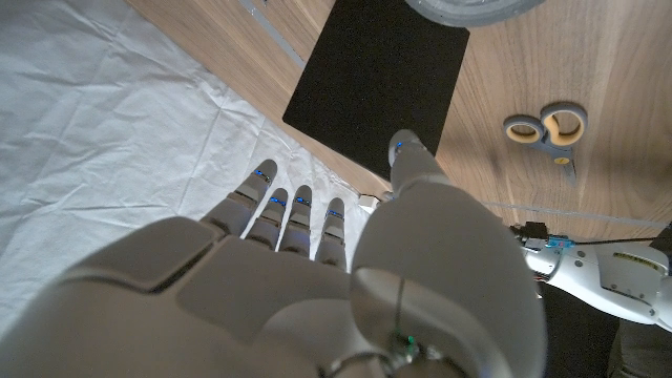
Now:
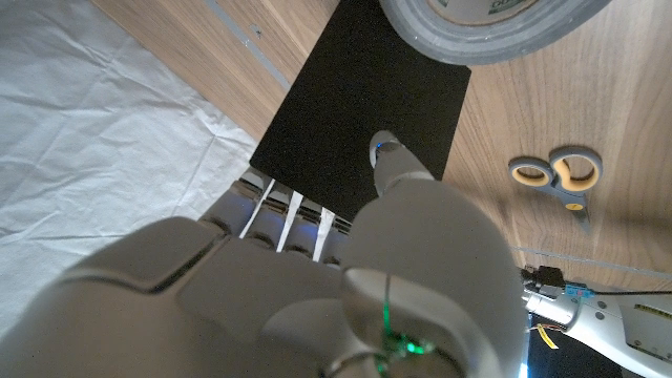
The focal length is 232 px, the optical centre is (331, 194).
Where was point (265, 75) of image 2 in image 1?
[270, 43]
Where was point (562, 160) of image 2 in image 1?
[551, 116]
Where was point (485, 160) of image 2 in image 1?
[482, 120]
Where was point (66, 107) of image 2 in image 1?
[80, 83]
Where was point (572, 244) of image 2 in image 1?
[560, 198]
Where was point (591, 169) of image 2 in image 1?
[578, 124]
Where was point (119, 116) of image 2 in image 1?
[129, 90]
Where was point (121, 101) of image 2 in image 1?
[130, 75]
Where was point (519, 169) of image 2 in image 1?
[512, 127]
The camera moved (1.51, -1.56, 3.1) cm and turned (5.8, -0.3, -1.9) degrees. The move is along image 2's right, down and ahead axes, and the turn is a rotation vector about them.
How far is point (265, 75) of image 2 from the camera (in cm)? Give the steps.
Same point in image 1: (270, 43)
Lens distortion: small, but non-square pixels can throw off triangulation
Depth ≈ 37.3 cm
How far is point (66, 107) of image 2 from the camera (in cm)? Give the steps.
Same point in image 1: (80, 83)
Lens distortion: small, but non-square pixels can throw off triangulation
Depth ≈ 37.7 cm
